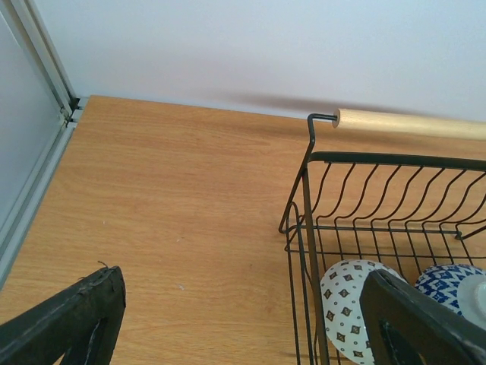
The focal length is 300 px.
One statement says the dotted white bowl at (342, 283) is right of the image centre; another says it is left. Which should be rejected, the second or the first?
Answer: the second
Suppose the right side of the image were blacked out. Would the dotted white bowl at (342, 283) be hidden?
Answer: yes
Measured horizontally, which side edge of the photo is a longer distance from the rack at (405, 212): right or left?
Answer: left
